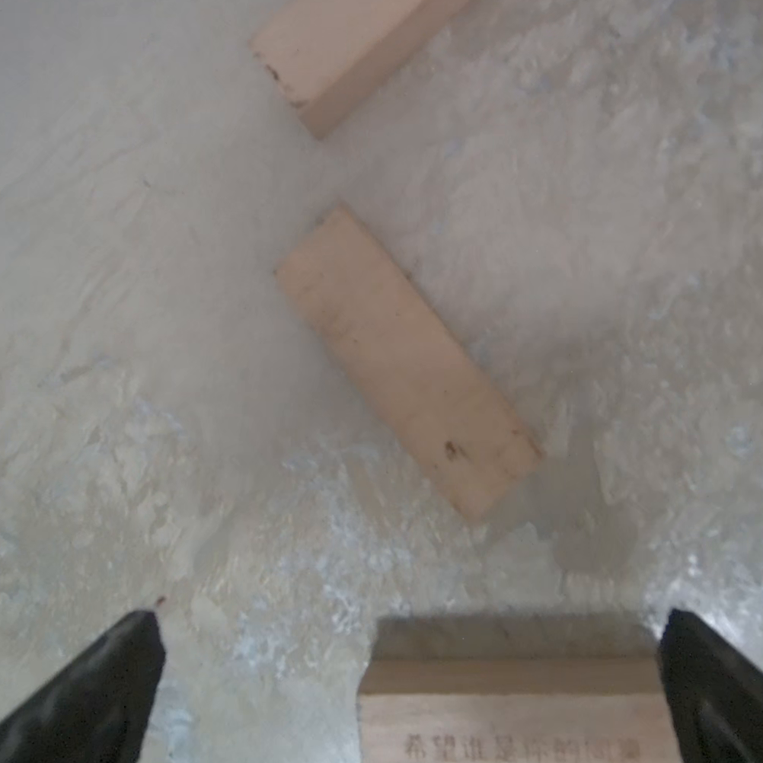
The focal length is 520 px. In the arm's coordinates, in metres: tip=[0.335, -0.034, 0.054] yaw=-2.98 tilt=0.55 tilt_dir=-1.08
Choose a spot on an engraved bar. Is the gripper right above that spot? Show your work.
Engraved bar: pixel (513, 726)
Going straight down, the gripper lands at: (436, 570)
Error right in the image ~ 0.019 m
Error up in the image ~ -0.028 m
Image right, in the arm's axes = (cos(yaw), sin(yaw)) = (cos(-2.98), sin(-2.98)) = (-0.987, -0.161)
Image up, in the arm's axes = (-sin(yaw), cos(yaw)) = (0.161, -0.987)
Move = error right * image right + error up * image up = 0.019 * (-0.987, -0.161) + (-0.028) * (0.161, -0.987) = (-0.023, 0.025) m
Goal = tip + move = (0.335, -0.034) + (-0.023, 0.025) = (0.312, -0.009) m
Distance to move = sqrt((-0.023)**2 + 0.025**2) = 0.034 m
Lined up (within 0.02 m)? 0.034 >= 0.02, so no
